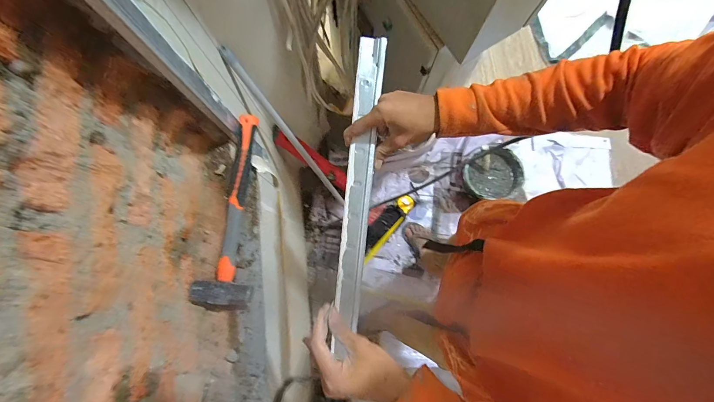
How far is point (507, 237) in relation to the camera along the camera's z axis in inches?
16.83

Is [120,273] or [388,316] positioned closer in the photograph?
[120,273]

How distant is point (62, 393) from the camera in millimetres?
295

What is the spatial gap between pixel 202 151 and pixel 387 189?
922 millimetres

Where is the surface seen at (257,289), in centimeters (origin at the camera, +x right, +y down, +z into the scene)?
(-18.4, 16.5, 57.8)

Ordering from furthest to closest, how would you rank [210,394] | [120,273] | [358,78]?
1. [210,394]
2. [358,78]
3. [120,273]

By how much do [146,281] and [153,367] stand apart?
117 millimetres

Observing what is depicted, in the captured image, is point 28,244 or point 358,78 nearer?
point 28,244

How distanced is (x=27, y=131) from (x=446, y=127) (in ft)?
1.498

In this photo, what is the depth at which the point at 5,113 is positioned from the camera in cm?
27.4

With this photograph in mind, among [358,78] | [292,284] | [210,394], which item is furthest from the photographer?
[292,284]

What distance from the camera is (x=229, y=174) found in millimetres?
621

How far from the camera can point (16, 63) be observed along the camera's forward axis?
0.290m

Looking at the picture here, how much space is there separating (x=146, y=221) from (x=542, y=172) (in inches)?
59.26

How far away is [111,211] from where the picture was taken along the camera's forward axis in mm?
386

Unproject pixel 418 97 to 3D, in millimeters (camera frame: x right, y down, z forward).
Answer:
(89, -150, 448)

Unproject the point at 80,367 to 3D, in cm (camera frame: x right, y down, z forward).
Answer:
(-27.8, 16.7, 31.3)

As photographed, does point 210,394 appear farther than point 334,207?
No

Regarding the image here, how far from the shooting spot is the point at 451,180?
1432mm

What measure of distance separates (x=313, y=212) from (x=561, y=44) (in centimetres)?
169.4

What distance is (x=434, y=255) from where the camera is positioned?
1.342m

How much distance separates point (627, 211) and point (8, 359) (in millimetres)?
500

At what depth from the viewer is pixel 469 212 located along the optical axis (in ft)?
1.972
